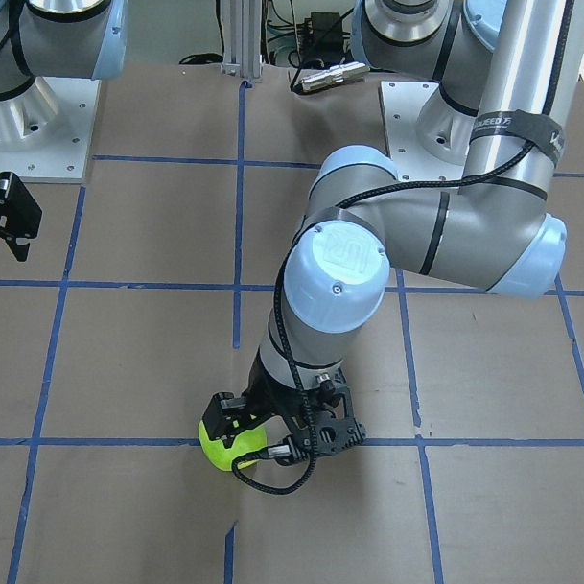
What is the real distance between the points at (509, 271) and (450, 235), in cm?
5.9
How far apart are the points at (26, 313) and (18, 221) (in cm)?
40.0
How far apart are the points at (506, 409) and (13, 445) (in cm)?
64.1
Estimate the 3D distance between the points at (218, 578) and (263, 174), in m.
0.632
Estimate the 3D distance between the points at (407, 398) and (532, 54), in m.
0.469
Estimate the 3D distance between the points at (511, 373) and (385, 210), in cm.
45.2
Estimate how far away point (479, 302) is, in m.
0.976
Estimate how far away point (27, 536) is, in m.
0.781
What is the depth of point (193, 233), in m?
1.019
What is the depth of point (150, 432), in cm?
85.5
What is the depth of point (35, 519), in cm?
79.6
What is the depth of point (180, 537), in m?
0.791
